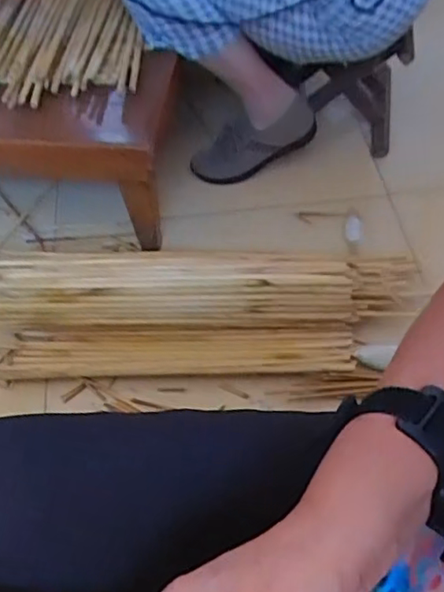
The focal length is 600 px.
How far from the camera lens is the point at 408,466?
290 mm

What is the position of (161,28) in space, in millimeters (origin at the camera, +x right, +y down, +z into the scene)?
(-95, -420, 951)

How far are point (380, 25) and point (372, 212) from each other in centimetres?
32.0

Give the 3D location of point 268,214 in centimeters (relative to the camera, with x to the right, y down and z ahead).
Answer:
(8.5, -14.8, 110.8)

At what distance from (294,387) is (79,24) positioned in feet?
2.028

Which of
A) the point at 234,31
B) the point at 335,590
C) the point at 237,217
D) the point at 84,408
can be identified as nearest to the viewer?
the point at 335,590

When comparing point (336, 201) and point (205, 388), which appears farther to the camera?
point (336, 201)

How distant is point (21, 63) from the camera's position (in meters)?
0.880

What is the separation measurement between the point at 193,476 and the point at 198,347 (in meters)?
0.561

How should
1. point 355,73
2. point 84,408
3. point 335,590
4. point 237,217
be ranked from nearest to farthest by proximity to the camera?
point 335,590
point 84,408
point 237,217
point 355,73

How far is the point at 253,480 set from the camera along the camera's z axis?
1.143 feet

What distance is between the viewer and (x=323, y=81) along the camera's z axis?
4.117 ft

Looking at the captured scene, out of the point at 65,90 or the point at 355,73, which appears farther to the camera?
the point at 355,73

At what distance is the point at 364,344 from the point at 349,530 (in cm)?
66.5

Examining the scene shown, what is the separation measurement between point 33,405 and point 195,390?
0.237 m

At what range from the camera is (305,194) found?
1.128 meters

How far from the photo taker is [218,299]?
888mm

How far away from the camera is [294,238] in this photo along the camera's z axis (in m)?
1.102

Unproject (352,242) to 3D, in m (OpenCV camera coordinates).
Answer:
(0.229, -0.095, 1.076)

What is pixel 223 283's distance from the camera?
882 mm

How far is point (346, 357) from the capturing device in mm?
879

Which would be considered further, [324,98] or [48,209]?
[324,98]

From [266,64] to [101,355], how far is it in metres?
0.578
